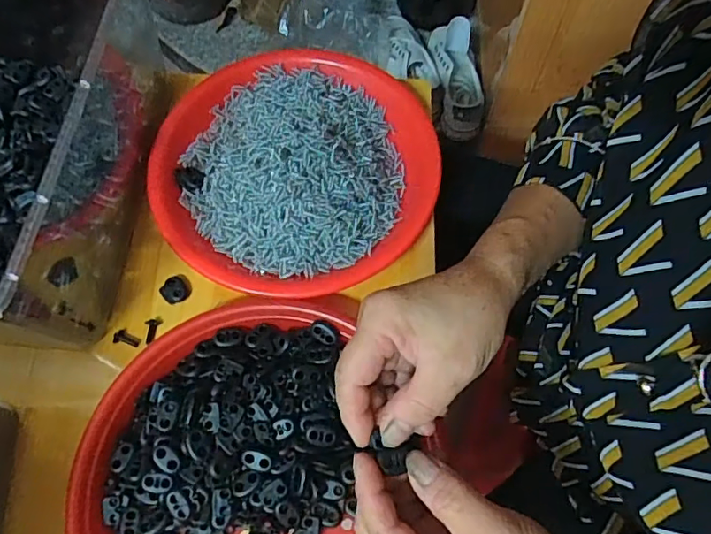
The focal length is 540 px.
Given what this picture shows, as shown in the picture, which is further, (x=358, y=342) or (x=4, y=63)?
(x=4, y=63)

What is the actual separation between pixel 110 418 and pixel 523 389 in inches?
11.57

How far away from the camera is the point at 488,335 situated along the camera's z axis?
0.899 feet

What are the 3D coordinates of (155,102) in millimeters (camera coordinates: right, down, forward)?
(-168, -138, 452)

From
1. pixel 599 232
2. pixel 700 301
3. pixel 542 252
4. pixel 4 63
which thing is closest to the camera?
pixel 700 301

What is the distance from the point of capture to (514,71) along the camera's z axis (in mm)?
861

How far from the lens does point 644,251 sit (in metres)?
0.262

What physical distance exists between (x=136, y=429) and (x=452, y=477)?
0.222 metres

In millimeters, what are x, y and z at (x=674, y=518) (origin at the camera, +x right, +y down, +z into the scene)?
(143, 113, 242)

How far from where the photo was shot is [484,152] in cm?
100.8

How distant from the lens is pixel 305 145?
1.345ft

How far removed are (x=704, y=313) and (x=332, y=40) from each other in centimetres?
94.2

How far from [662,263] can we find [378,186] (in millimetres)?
228

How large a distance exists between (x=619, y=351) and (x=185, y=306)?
296 mm

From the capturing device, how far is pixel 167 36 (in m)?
1.086

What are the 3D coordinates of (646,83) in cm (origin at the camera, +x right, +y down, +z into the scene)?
(15.0, -9.5, 27.9)

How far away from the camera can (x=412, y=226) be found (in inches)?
16.66

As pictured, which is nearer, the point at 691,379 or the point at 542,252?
the point at 691,379

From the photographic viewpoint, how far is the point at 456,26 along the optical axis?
39.41 inches

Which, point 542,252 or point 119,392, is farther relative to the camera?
point 119,392

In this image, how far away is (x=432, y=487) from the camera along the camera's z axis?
27.0 cm

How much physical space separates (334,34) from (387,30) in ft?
0.345

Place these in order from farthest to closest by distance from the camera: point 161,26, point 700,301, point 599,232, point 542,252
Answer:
point 161,26 > point 542,252 > point 599,232 > point 700,301
